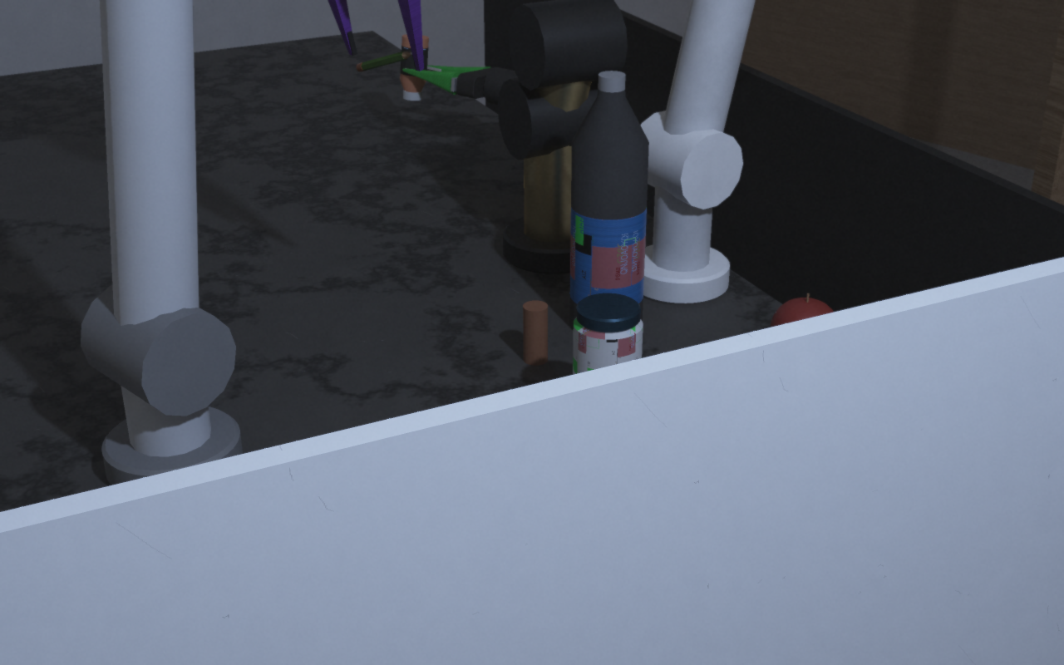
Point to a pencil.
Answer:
(383, 61)

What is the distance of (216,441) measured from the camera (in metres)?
1.345

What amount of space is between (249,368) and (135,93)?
45.2 cm

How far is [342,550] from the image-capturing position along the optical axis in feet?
2.675

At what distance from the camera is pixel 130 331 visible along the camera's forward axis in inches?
49.55

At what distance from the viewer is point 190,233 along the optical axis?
4.112ft

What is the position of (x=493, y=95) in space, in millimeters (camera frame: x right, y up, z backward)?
(-59, 364, -2080)

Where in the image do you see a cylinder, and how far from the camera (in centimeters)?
(535, 332), 153.9 centimeters

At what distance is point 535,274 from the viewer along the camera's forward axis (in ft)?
5.845

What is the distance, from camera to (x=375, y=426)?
80.8 cm

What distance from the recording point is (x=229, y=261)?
1.823 metres

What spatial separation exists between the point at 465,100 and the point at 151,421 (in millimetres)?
1281

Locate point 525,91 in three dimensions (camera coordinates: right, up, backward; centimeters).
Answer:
(-0.8, 29.9, -168.9)

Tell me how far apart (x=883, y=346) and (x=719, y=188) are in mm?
727

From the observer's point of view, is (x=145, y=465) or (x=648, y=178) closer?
(x=145, y=465)

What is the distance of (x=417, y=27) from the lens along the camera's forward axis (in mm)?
1338

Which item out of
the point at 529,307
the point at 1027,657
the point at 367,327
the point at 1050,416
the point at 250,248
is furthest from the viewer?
the point at 250,248

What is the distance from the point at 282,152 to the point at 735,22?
2.955 ft

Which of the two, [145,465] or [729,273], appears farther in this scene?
[729,273]
